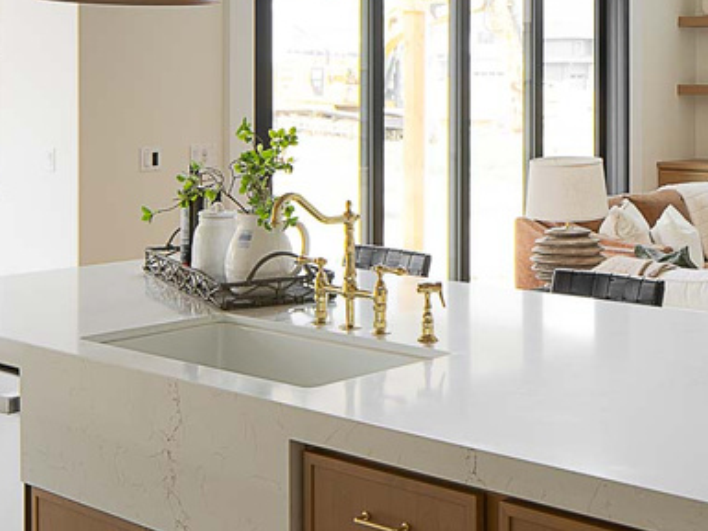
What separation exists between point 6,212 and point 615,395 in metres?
4.58

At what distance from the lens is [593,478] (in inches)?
70.2

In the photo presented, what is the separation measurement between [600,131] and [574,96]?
0.41 metres

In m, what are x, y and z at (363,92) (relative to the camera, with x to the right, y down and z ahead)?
(0.05, -0.91, 7.03)

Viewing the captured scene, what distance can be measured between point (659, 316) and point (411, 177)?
14.4ft

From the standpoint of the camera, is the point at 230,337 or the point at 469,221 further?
the point at 469,221

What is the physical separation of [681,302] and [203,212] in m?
1.81

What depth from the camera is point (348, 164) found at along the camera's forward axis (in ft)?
23.1

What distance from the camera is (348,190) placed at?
706 centimetres

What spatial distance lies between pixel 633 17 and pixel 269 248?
20.1 feet

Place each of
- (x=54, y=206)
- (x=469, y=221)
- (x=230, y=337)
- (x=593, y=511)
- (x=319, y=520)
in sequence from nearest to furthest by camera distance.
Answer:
(x=593, y=511) → (x=319, y=520) → (x=230, y=337) → (x=54, y=206) → (x=469, y=221)

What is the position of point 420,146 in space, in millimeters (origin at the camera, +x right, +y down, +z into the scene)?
(374, -670, 7452)

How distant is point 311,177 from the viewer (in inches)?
271

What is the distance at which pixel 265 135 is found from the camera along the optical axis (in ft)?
22.1

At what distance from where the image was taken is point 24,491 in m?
2.92

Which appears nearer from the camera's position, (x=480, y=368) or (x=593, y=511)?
(x=593, y=511)

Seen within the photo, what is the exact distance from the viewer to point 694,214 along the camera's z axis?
7.46m

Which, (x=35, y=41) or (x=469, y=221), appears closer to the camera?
(x=35, y=41)

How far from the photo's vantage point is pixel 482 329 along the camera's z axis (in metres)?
2.94

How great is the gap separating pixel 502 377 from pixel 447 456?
0.50 meters

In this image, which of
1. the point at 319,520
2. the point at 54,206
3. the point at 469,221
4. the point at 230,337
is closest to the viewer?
the point at 319,520

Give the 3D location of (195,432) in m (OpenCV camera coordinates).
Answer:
(-0.28, 0.30, 2.44)

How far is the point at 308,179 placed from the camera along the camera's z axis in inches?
270
